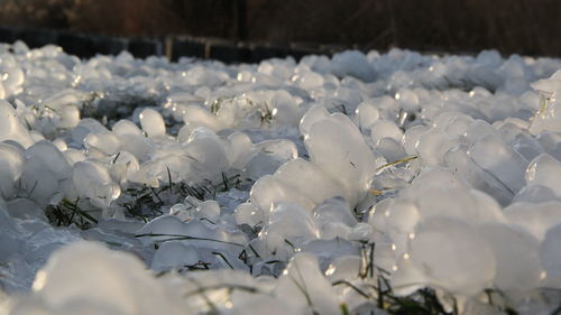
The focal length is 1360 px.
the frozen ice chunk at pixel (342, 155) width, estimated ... 3.3cm.
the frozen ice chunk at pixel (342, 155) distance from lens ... 87.2cm.
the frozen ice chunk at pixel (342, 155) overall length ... 5.5cm.
